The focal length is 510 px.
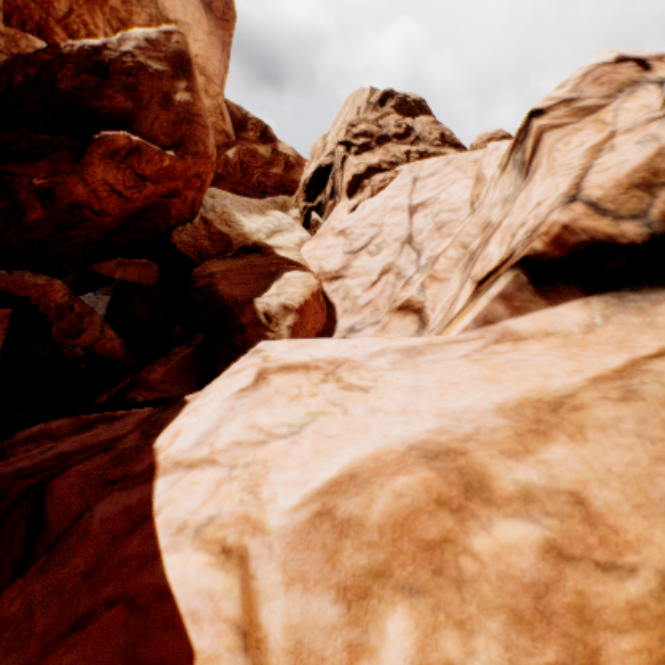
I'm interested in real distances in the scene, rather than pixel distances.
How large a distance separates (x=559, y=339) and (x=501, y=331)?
0.64 meters

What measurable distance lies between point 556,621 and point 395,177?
2559cm

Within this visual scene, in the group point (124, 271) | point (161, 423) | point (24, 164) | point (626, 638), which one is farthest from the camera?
point (124, 271)

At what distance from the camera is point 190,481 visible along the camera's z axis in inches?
186

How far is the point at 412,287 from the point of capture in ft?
35.5

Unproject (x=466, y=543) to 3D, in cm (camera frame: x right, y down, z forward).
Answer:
(96, 146, 384)

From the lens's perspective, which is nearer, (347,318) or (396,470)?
(396,470)

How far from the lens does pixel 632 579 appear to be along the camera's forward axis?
11.9 ft

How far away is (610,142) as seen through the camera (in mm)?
6790

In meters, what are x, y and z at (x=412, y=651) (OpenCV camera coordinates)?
(0.50, 1.94, 3.47)

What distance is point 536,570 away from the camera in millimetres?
3714

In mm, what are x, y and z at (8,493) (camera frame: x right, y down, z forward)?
(-3563, 1717, 5937)

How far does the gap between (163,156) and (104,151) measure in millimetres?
2485

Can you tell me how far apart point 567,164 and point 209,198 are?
2725 centimetres

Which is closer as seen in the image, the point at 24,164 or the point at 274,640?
the point at 274,640

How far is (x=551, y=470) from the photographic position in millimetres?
4144

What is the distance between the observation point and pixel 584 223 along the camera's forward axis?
5.90m

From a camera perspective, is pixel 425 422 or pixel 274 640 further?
pixel 425 422

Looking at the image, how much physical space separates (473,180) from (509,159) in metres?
13.2

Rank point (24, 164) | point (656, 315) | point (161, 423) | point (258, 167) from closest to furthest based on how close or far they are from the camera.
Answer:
point (656, 315) → point (161, 423) → point (24, 164) → point (258, 167)

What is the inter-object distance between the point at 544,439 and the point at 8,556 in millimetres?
5516

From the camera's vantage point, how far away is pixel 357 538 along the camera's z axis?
3.90 metres

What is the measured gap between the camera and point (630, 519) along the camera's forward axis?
3.89m
